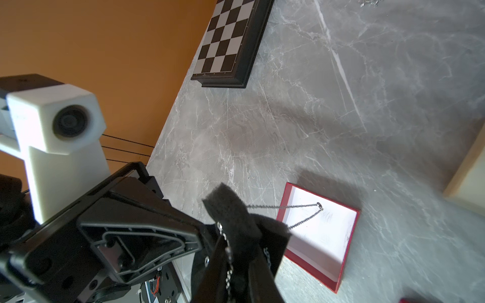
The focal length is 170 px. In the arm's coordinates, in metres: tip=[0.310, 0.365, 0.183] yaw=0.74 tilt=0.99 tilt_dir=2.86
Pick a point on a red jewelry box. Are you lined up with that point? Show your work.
Red jewelry box: pixel (319, 244)
Where the gripper would land if lowered vertically: (318, 226)
Offset right in the image: about -0.002 m
Offset up in the image: about -0.020 m
Image right, in the arm's axes = (cos(yaw), sin(yaw)) = (cos(0.74), sin(0.74)) = (0.738, 0.674)
Image up, in the arm's axes = (-sin(yaw), cos(yaw)) = (-0.674, 0.738)
Move = offset right * image right + offset up * image up = -0.002 * (0.738, 0.674) + (-0.020) * (-0.674, 0.738) = (0.012, -0.016) m
Goal = tip + move = (0.310, 0.365) + (0.012, -0.016) = (0.322, 0.349) m
Length of the move = sqrt(0.012^2 + (-0.016)^2) = 0.02000 m
Lined up (within 0.02 m)? 0.02000 >= 0.02, so no
